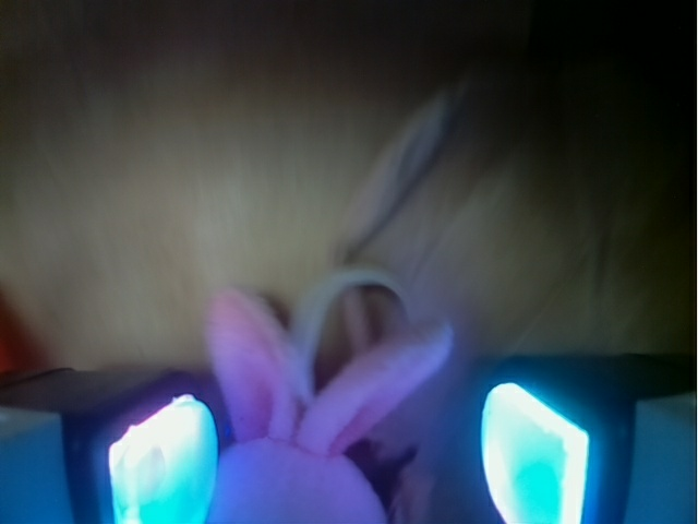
**What's the length of the vector from the surface at column 464, row 465 to the surface at column 641, row 193 (inches)? Answer in a sentence.**
My estimate is 2.6 in.

**In this photo, does the surface at column 464, row 465 lie less than 1 in from the point the shot was taken from? Answer yes or no.**
no

**the depth at the surface at column 414, row 43 (inches)? Answer in a sentence.**
The surface at column 414, row 43 sits about 2.6 in away.

**Tell me how far into the scene the surface at column 641, row 193 sits, measured from the camera. (Unit: inches) Tell me briefly.**
Around 2.7 in.

